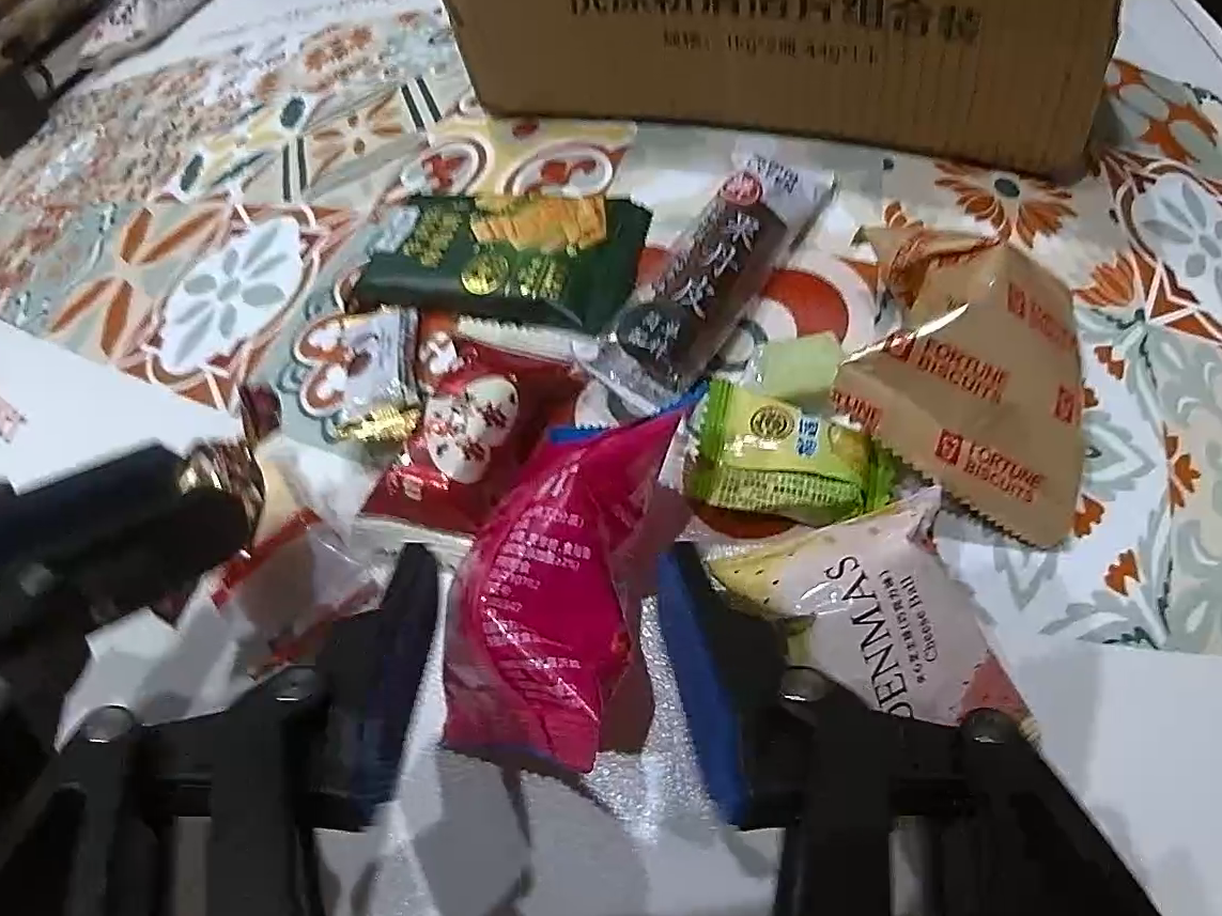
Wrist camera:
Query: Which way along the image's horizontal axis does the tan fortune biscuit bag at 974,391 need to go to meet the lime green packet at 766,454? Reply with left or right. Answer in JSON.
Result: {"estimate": "left"}
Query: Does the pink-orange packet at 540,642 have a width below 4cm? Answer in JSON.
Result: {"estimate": true}
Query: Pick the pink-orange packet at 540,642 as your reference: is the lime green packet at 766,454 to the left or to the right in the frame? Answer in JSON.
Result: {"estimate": "right"}
